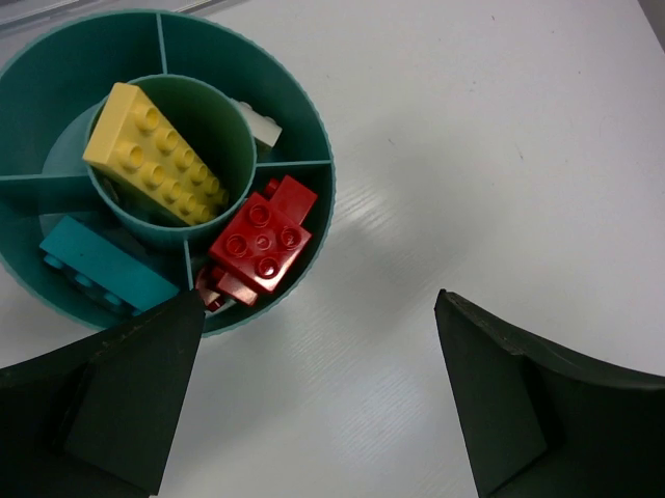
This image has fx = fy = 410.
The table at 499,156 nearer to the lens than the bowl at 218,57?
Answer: No
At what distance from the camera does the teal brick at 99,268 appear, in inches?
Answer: 8 in
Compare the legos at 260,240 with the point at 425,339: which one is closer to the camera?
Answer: The legos at 260,240
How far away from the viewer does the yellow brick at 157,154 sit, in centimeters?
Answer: 16 cm
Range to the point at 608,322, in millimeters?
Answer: 387 mm
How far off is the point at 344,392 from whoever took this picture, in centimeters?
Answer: 29 cm
